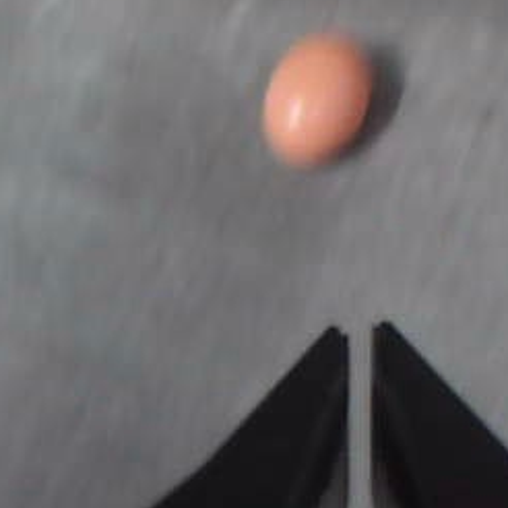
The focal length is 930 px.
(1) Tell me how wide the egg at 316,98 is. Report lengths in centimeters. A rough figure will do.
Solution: The real-world width of the egg at 316,98 is close to 4 cm.
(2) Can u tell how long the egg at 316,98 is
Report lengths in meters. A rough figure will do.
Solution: Tip to tip, the egg at 316,98 measures about 0.06 m.
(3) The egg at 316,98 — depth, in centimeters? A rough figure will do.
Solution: The egg at 316,98 sits 38 cm from the camera.
